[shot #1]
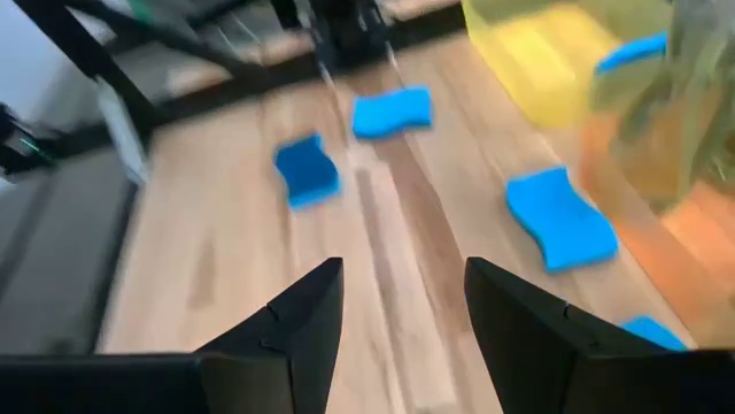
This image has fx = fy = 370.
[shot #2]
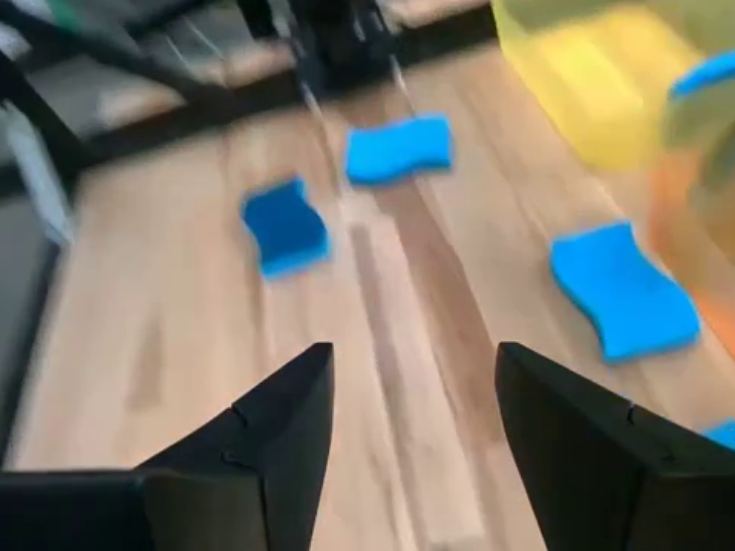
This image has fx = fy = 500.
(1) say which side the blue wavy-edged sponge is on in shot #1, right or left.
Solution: right
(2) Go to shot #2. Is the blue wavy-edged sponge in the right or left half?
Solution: right
